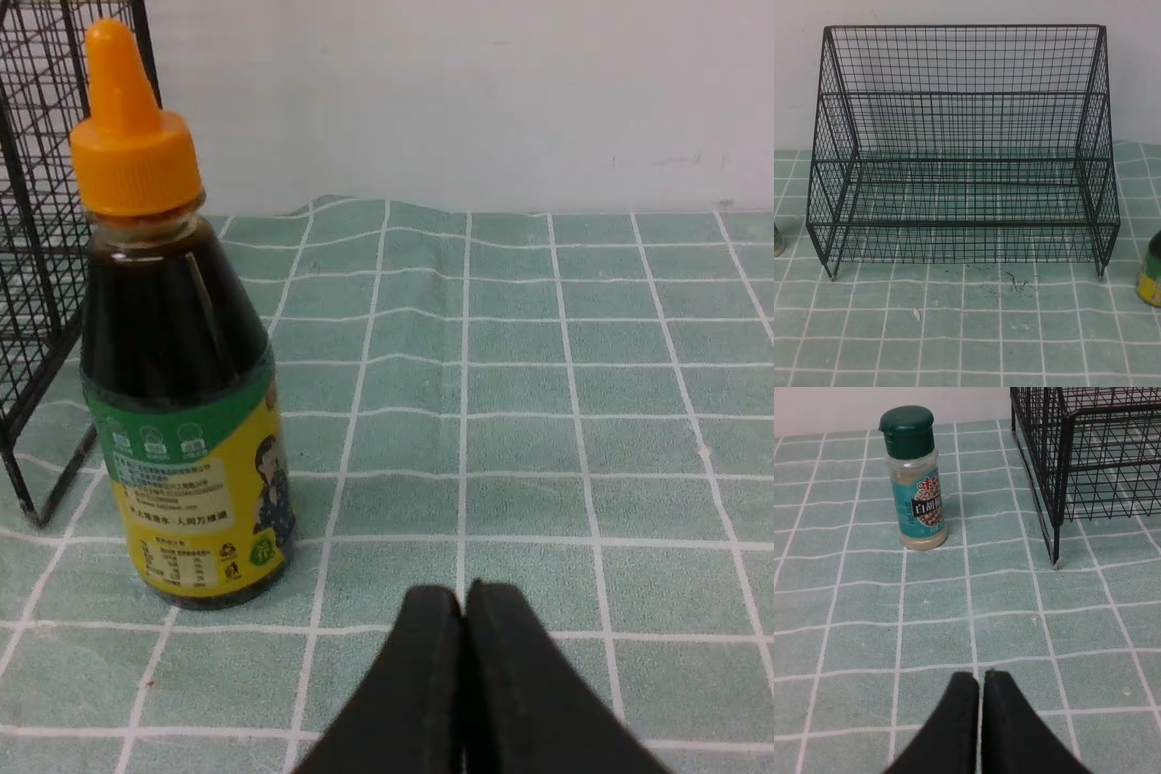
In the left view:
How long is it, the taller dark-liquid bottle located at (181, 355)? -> About 17 cm.
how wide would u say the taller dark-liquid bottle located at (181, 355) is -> About 5 cm.
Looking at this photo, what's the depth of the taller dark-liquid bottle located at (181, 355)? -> About 27 cm.
